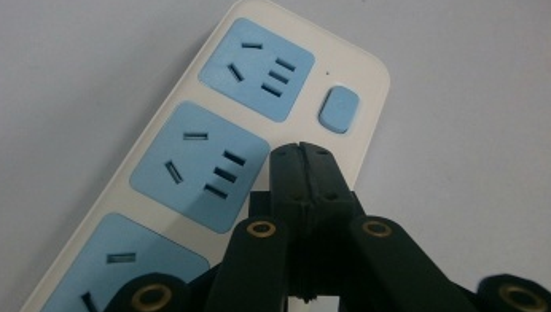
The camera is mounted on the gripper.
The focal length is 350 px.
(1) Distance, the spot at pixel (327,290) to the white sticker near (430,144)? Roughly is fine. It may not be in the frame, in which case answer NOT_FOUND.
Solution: NOT_FOUND
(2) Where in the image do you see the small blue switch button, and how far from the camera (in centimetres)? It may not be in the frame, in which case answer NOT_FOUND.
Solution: (339,109), 13 cm
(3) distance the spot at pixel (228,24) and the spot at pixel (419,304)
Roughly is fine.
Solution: 11 cm.
